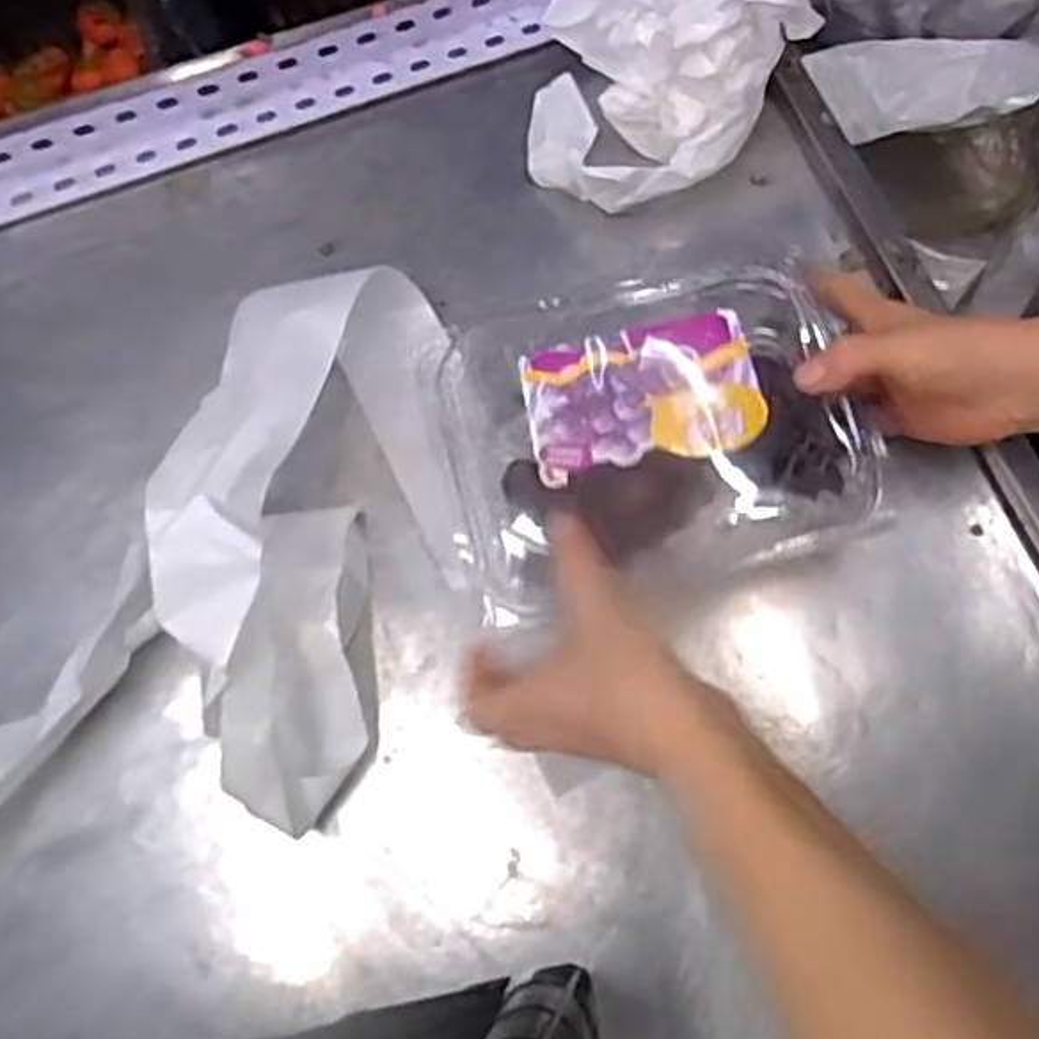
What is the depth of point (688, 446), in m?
0.458
